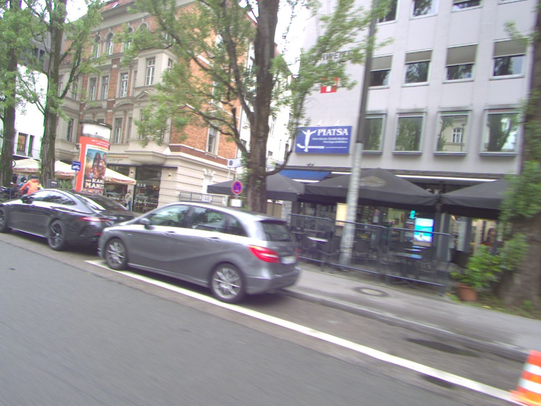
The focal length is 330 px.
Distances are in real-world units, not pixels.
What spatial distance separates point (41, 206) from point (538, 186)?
11.7m

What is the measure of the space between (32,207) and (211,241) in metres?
5.74

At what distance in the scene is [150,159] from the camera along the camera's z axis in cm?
2252

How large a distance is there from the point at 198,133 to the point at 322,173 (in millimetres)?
11964

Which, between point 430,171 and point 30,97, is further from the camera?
point 30,97

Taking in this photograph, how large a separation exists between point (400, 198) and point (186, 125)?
22.7 ft

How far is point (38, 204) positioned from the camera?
8.21 metres

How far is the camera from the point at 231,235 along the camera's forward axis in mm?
5484

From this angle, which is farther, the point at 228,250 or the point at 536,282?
the point at 536,282

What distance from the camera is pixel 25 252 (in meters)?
6.93

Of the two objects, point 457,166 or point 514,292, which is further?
point 457,166

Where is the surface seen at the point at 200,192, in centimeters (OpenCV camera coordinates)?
(-536, -75, 2495)

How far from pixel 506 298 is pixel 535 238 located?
1455 mm

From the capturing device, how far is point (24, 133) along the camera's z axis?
37.0m

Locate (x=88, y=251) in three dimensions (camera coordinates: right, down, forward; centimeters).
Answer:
(-447, 115, 792)

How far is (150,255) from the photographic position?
6085mm

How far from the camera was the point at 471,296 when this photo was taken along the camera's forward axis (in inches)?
314

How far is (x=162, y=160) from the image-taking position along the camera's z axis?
23204 mm

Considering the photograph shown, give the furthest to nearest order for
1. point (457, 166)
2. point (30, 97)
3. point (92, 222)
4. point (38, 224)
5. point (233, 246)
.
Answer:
point (30, 97) > point (457, 166) > point (38, 224) > point (92, 222) > point (233, 246)

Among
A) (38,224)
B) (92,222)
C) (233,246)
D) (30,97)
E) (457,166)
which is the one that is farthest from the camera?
(30,97)

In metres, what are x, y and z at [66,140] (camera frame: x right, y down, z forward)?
(-17.97, -5.28, 28.59)

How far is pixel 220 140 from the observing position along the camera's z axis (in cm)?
2673

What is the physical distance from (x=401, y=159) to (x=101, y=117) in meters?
24.0
